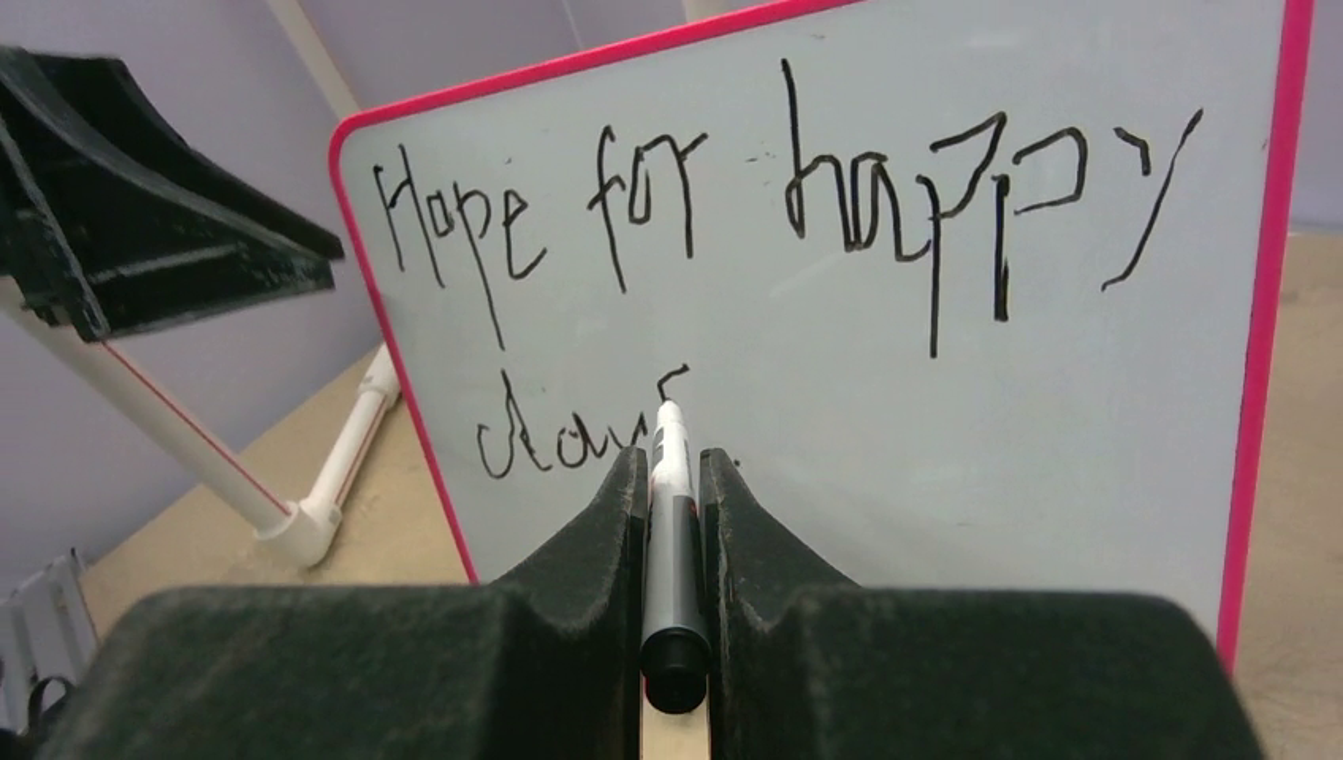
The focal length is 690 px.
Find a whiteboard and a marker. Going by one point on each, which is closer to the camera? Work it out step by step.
Whiteboard: pixel (966, 379), depth ≈ 24.1 cm
Marker: pixel (673, 649), depth ≈ 9.3 cm
Depths: 9.3 < 24.1
Answer: marker
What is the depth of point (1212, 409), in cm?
21.6
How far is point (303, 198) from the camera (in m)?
0.664
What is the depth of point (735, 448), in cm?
28.7
